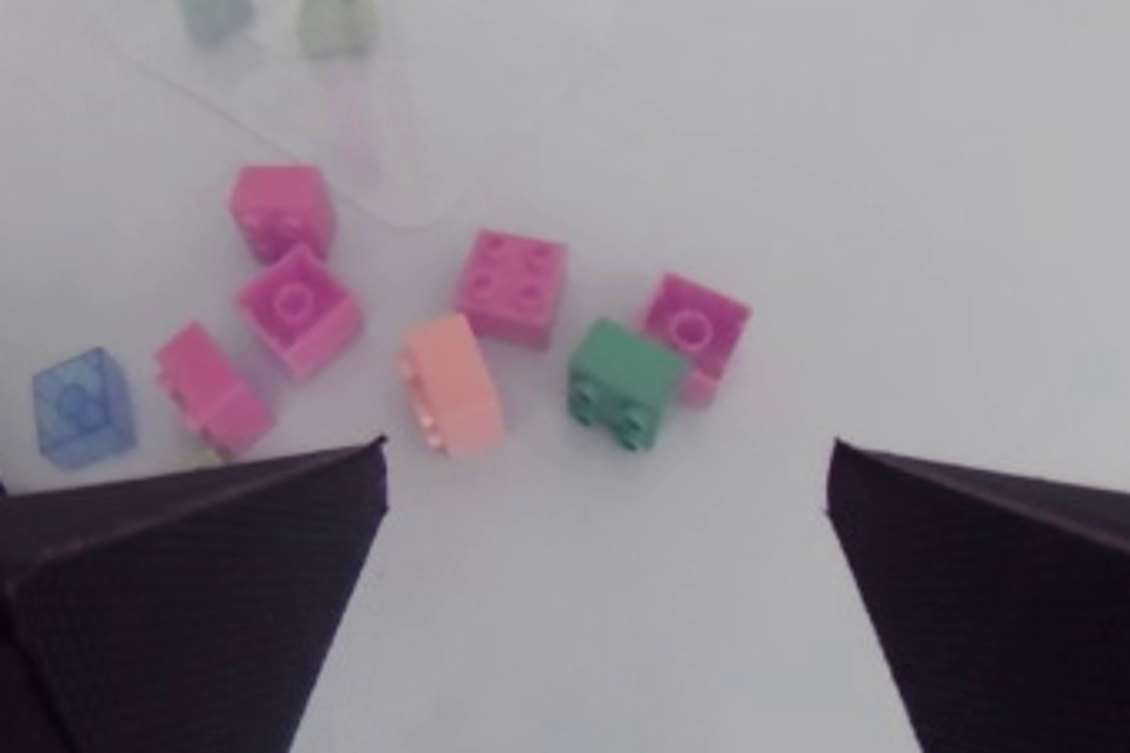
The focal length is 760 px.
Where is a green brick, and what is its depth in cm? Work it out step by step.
Pixel: (628, 371)
Edges: (570, 361), (666, 406)
Apparent span = sqrt((666 - 570)^2 + (406 - 361)^2) = 106 px
True span: about 3.1 cm
Distance = focal length * true span / apparent span = 760 * 3.1 / 106 = 22.2 cm
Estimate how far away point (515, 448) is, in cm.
23.3
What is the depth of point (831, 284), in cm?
27.6
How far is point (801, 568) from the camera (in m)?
0.22
